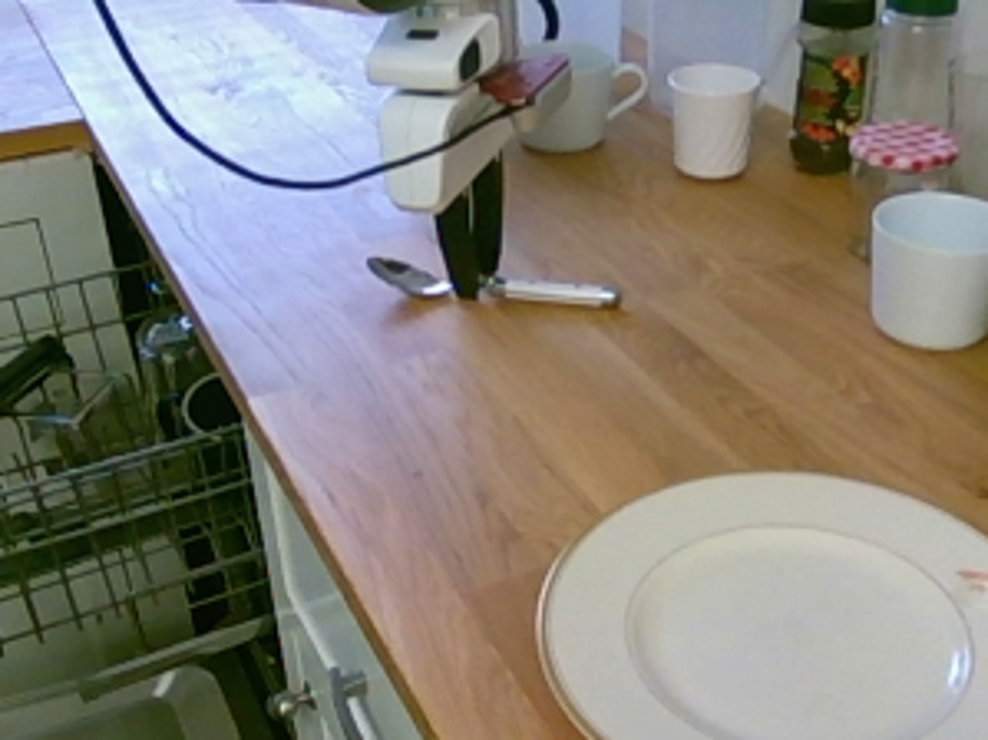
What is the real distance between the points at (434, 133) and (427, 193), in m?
0.040
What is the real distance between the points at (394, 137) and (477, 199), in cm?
15.2
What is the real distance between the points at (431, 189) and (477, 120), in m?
0.082
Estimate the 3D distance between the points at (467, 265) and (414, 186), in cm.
10.5
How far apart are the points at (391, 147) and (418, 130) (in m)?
0.022
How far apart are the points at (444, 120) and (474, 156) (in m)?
0.072
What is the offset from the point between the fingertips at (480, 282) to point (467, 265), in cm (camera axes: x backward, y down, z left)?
5.0, -0.7, 0.5
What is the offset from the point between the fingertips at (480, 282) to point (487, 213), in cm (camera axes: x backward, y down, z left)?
0.4, -5.3, -0.5
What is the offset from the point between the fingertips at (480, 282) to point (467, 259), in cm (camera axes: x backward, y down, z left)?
5.4, -1.1, 0.5
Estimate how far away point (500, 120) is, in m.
0.923
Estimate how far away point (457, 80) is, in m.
0.806
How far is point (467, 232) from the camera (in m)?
0.908
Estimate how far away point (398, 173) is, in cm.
83.1
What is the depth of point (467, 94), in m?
0.834
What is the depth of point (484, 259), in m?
0.993
